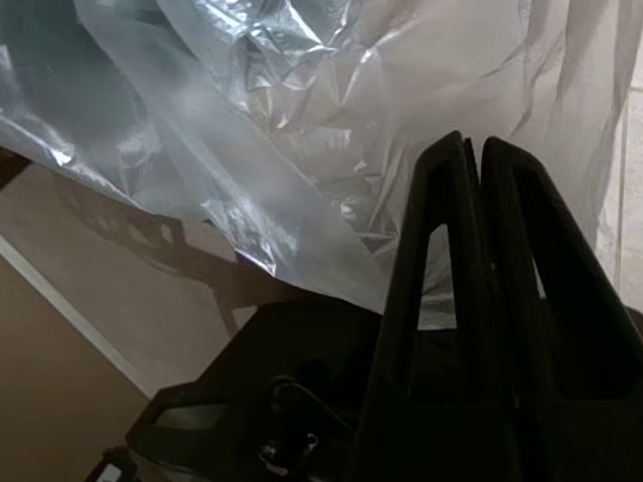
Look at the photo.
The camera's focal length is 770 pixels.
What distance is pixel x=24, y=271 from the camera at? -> Depth: 46.9 in.
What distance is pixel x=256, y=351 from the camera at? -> Depth: 25.8 in.
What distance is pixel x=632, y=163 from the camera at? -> Depth: 18.3 in.
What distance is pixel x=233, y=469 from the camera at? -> Depth: 20.1 in.
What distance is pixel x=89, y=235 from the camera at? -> Depth: 39.4 in.
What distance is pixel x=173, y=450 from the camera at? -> Depth: 21.6 in.
